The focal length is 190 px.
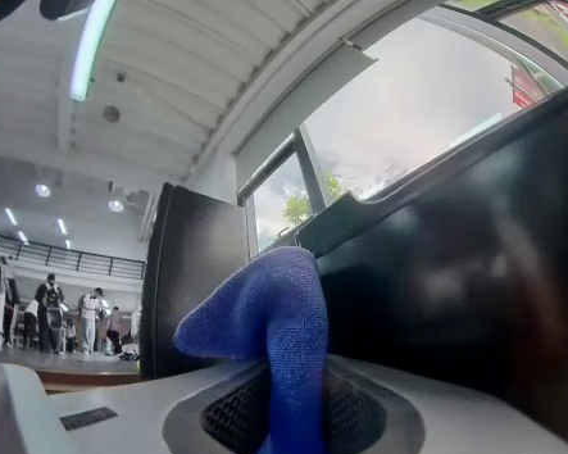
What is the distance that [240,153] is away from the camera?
236.6 cm

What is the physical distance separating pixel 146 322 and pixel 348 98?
180.7 centimetres

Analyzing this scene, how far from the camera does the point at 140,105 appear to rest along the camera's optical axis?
1.923 meters

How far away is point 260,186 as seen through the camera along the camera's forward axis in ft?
6.499

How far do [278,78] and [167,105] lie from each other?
4.460 ft

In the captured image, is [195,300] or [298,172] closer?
[195,300]

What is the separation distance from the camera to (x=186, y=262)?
688 millimetres

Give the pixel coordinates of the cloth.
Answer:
(276,363)

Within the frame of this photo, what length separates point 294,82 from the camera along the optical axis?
1.822 metres

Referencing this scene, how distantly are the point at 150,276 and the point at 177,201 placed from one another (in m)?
0.335

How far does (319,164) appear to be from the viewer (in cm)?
140.0

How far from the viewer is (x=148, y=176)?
268.8cm

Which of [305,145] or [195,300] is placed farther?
[305,145]

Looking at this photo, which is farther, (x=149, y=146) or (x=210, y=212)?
(x=149, y=146)

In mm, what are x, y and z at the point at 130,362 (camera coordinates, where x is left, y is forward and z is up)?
(1829, 1572, -1477)

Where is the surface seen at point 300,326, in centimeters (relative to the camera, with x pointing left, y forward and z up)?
(-0.7, 7.2, -4.1)

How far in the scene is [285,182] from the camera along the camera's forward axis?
5.523 ft

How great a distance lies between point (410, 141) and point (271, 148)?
48.39 inches
